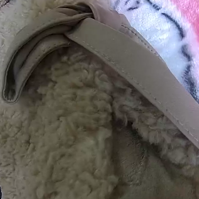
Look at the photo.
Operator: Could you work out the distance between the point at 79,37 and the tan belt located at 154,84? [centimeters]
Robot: Looks like 4.1 centimeters.
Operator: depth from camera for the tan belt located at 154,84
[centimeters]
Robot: The tan belt located at 154,84 sits about 7.3 centimeters away.
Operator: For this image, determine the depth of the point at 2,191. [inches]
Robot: About 5.0 inches.
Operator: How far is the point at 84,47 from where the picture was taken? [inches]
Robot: It's roughly 3.5 inches from the lens.
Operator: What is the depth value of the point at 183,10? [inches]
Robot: Around 5.0 inches.
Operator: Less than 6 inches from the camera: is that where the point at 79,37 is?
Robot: yes
